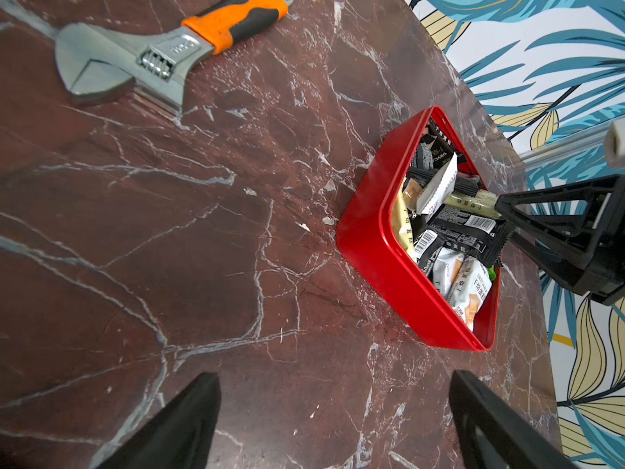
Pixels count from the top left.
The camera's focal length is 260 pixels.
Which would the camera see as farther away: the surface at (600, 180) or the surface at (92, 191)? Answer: the surface at (600, 180)
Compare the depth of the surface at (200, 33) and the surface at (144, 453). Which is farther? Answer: the surface at (200, 33)
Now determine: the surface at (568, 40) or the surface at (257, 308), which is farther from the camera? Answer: the surface at (568, 40)
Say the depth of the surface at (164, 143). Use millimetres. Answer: 169 millimeters
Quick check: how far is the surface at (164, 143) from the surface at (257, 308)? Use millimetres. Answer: 114 millimeters
